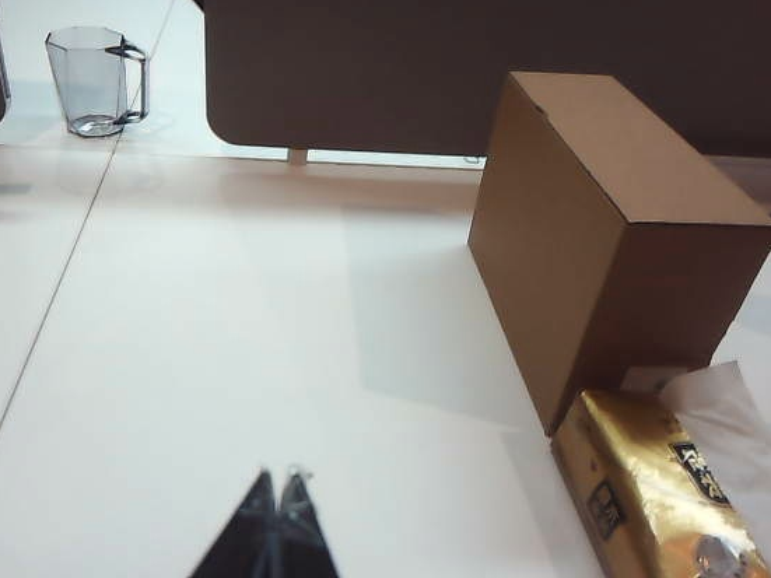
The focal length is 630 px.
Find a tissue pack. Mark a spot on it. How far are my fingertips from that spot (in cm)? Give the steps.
Where the fingertips would meet: pixel (278, 498), depth ≈ 9.5 cm
Tissue pack: pixel (659, 518), depth ≈ 32.5 cm
Forward = object depth - fingertip depth = 32.5 - 9.5 = 23.0 cm
Right of the fingertips ≈ 17.2 cm
Down from the fingertips ≈ 10.2 cm
Distance = sqrt(forward^2 + right^2 + down^2) = sqrt(23.0^2 + 17.2^2 + 10.2^2) = 30.5 cm
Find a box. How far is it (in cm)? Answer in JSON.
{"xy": [619, 252], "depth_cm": 35.1}
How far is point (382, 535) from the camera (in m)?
0.362
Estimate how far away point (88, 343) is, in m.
0.463
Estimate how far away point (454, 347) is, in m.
0.500
